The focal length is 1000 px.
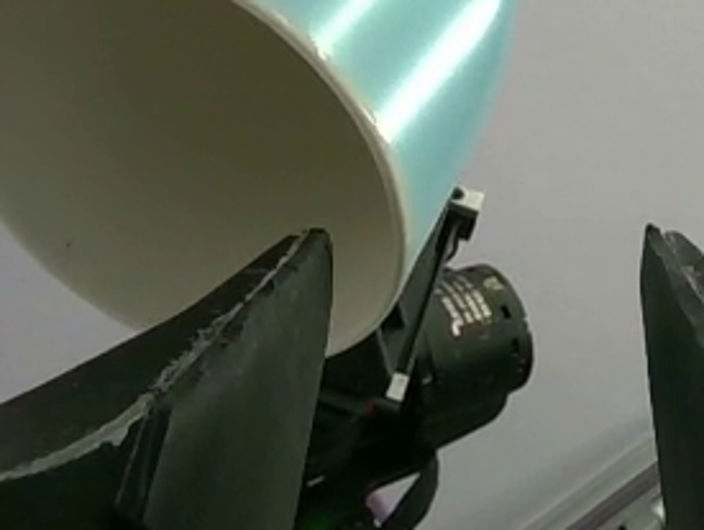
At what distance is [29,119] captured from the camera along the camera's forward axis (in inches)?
7.35

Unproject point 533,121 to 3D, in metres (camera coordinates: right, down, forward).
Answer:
(0.151, -0.119, 0.817)

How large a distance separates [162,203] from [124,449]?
135 millimetres

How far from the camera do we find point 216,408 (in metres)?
0.100

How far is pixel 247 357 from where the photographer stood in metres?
0.110

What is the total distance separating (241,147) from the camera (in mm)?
220

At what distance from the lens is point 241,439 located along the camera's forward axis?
109 millimetres

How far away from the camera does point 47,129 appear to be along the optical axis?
0.190 meters

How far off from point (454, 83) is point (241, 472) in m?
0.092

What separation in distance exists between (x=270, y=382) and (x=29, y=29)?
9.0 cm

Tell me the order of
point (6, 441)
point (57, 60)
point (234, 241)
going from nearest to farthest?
1. point (6, 441)
2. point (57, 60)
3. point (234, 241)

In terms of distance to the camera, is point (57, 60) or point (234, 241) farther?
point (234, 241)

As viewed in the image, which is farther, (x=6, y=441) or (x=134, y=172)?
(x=134, y=172)

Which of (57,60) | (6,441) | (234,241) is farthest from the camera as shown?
(234,241)

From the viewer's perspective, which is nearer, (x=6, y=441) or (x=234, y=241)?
(x=6, y=441)

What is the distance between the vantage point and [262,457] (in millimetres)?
116

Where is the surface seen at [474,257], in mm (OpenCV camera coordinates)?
(103, -7, 834)

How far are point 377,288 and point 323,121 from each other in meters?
0.057

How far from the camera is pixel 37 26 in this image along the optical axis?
17.8 centimetres

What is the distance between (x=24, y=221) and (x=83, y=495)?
13.1 centimetres

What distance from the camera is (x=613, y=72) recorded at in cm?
82.6

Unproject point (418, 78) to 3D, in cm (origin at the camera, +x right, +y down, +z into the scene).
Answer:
(1.1, -3.1, 16.4)

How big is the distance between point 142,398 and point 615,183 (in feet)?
2.646
